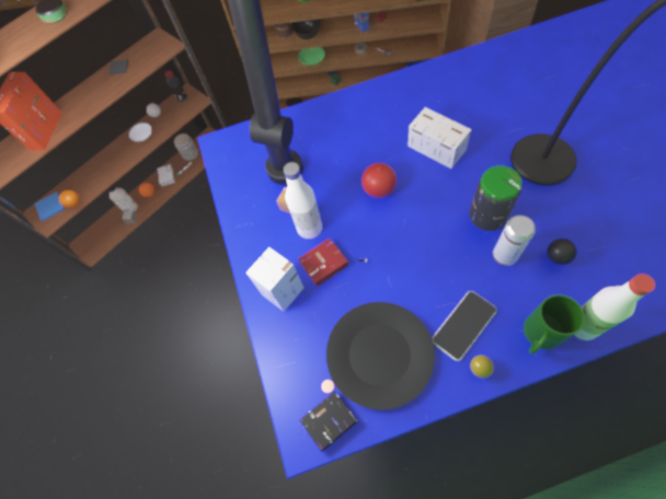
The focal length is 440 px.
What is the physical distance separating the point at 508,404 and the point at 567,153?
0.943 meters

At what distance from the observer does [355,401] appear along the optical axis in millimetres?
848

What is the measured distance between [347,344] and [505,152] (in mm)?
613

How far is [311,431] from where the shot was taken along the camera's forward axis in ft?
2.699

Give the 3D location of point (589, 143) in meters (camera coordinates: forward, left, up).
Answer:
(1.070, -0.625, 0.257)

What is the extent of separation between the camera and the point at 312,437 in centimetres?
81.8

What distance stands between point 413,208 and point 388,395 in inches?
17.10

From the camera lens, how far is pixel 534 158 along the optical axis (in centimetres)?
104.8

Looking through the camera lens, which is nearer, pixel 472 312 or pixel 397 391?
pixel 397 391

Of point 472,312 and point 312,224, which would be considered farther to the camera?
point 312,224

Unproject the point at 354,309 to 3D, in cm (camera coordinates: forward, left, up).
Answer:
(93.0, -4.5, -12.7)

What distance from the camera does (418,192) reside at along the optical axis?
106.1 cm

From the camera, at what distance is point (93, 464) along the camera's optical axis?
1626mm

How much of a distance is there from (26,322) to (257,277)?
1.601 m

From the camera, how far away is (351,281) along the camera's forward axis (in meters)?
0.977

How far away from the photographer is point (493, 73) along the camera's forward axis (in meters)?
1.202

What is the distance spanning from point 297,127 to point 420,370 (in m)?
0.707

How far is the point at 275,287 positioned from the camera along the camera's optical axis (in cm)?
85.9

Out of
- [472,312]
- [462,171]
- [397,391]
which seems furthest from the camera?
[462,171]

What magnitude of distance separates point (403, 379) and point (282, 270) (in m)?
0.322

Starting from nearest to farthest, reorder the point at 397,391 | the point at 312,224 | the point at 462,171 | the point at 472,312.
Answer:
1. the point at 397,391
2. the point at 472,312
3. the point at 312,224
4. the point at 462,171

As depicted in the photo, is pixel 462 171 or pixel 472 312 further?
pixel 462 171

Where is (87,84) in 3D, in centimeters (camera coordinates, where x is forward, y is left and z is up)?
(167.9, 92.8, 62.1)
